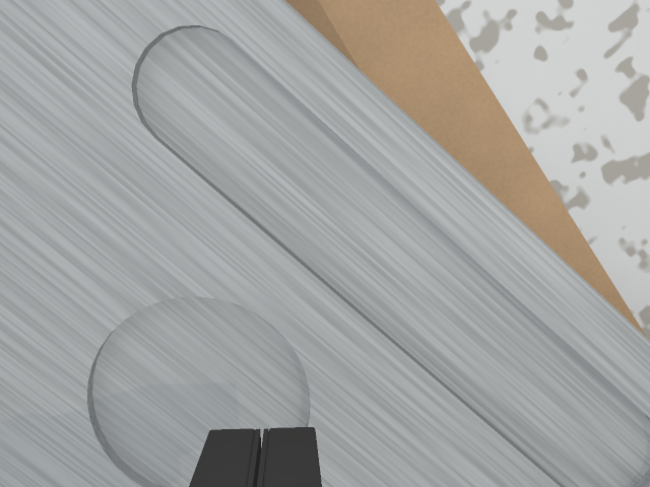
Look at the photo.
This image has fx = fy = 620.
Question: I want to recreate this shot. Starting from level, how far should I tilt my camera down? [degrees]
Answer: 78°

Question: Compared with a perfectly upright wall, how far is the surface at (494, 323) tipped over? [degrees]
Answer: 90°

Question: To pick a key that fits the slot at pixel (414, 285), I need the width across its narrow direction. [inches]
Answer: 1.0 inches

